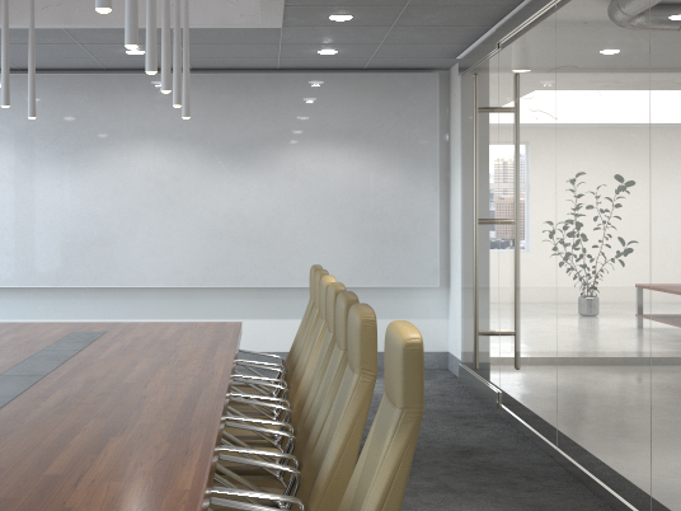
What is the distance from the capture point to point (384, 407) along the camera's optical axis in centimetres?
394

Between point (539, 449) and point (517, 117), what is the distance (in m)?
2.75

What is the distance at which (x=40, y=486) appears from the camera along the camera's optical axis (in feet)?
11.8

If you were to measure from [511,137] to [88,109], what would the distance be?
534 centimetres

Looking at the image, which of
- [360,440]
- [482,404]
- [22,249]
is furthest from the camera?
[22,249]

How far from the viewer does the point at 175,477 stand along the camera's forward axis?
3762mm

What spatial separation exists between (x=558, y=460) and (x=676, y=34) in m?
3.55

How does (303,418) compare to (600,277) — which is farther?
(600,277)

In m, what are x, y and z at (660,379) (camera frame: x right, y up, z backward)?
(1.71, -0.66, -6.23)

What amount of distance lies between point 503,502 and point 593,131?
2428mm

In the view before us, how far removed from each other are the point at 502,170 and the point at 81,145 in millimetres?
5174

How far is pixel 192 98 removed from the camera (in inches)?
507

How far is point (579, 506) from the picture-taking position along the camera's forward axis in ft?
23.1

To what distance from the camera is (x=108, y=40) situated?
10780mm

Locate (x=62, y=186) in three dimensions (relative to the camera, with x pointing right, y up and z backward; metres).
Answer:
(-3.20, 0.80, -12.81)

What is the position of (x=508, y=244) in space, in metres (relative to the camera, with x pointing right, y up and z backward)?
(1.46, 0.10, -9.94)

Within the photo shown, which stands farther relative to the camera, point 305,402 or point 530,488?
point 530,488

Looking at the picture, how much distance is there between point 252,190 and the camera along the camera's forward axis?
13.0 m

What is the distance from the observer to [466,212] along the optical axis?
1196 cm

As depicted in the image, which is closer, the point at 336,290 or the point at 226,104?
the point at 336,290

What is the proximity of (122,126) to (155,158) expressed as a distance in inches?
20.8

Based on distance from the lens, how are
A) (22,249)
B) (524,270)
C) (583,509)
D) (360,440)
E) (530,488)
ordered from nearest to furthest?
1. (360,440)
2. (583,509)
3. (530,488)
4. (524,270)
5. (22,249)

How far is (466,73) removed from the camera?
11.9 m
